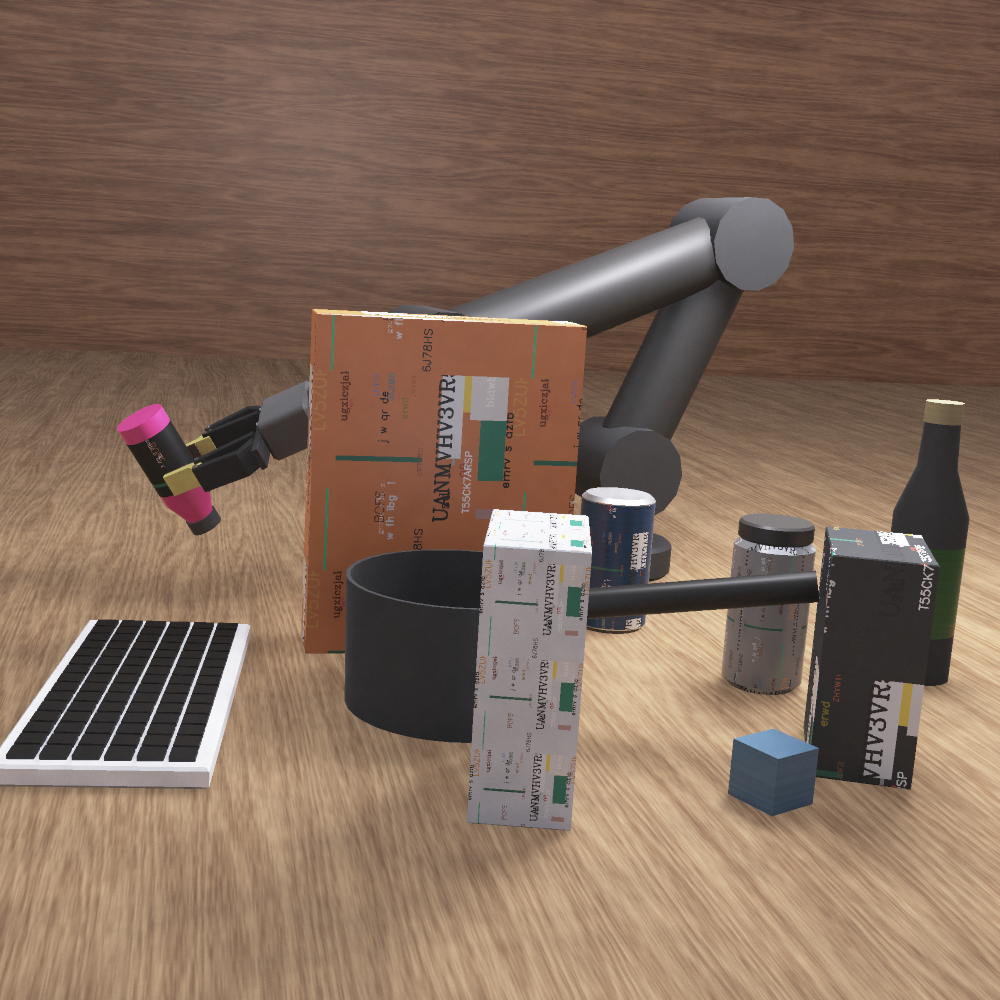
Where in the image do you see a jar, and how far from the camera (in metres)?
(768, 631), 1.003 metres

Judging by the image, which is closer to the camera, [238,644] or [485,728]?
[485,728]

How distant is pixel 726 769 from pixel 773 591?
0.126 metres

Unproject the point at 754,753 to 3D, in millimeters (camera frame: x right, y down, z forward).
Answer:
(158, 157, 804)

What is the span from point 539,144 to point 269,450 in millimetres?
2578

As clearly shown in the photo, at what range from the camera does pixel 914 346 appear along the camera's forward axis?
154.63 inches

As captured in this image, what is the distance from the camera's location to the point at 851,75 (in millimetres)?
3713

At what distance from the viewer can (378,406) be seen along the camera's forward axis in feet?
3.350

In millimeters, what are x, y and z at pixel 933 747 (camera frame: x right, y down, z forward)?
(310, 177, 928)

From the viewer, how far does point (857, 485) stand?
2.031 meters

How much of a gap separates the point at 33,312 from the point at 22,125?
466mm

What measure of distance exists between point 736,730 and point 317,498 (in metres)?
0.368

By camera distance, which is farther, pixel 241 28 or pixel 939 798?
pixel 241 28

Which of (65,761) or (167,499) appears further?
(167,499)

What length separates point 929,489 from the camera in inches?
41.13

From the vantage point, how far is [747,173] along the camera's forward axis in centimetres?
370.3

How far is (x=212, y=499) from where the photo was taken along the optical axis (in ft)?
5.331

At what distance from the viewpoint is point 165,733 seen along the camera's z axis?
82.2 centimetres
